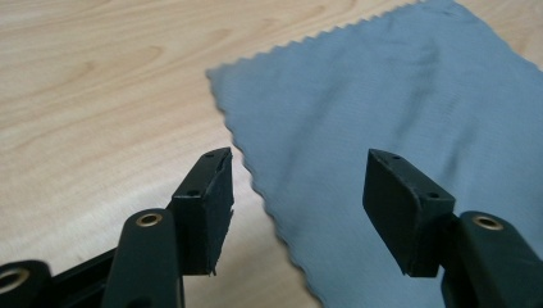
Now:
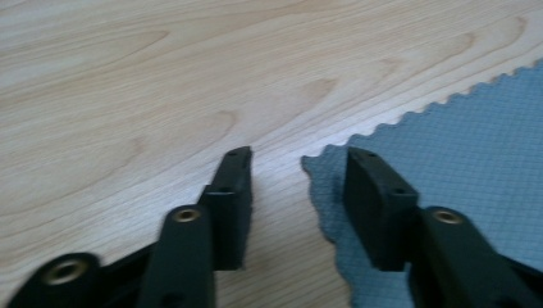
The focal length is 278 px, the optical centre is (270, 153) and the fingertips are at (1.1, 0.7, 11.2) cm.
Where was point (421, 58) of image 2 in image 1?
[289, 18]
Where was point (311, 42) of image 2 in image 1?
[215, 8]
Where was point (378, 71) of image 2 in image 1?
[260, 25]
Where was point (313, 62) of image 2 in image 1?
[216, 19]
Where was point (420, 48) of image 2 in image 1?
[288, 12]
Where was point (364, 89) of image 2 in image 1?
[250, 34]
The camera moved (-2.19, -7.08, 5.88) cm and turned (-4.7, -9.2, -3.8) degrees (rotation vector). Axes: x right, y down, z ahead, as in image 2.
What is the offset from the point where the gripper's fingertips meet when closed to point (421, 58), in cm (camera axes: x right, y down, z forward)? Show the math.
Same point in image 1: (289, 18)
Lens distortion: small
Corrected for the turn = (289, 18) rotated by (4.7, 9.2, 3.8) degrees = (347, -12)
Parallax in x = 347 - 421 = -74 px
Pixels from centre = 347 - 270 = 77 px
Depth = (focal length * move right - pixels from centre * move ahead) / parallax = (278 * (-2.19) - 77 * 5.88) / (-74) = (-608.82 - 452.76) / (-74) = -1061.58 / (-74) = 14.3 cm
Right of the camera = (x - centre x) * depth / focal length = (421 - 270) * 14.3 / 278 = 7.8 cm
Down from the camera = (y - centre y) * depth / focal length = (58 - 153) * 14.3 / 278 = -4.9 cm
Offset = (right, down, depth) - fingertips = (7.8, -4.9, 14.3) - (1.1, 0.7, 11.2) = (6.7, -5.6, 3.1) cm
Between the fingers? no
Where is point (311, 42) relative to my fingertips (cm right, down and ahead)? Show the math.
Same point in image 1: (215, 8)
Lens distortion: small
Corrected for the turn = (215, 8) rotated by (4.7, 9.2, 3.8) degrees = (270, -22)
Parallax in y = -22 - 42 = -64 px
Pixels from centre = -22 - 153 = -175 px
Depth = (focal length * move down - pixels from centre * move ahead) / parallax = (278 * (-7.08) - (-175) * 5.88) / (-64) = (-1968.24 - (-1029)) / (-64) = -939.24 / (-64) = 14.7 cm
Right of the camera = (x - centre x) * depth / focal length = (311 - 270) * 14.7 / 278 = 2.2 cm
Down from the camera = (y - centre y) * depth / focal length = (42 - 153) * 14.7 / 278 = -5.9 cm
Offset = (right, down, depth) - fingertips = (2.2, -5.9, 14.7) - (1.1, 0.7, 11.2) = (1.1, -6.6, 3.5) cm
Between the fingers? no
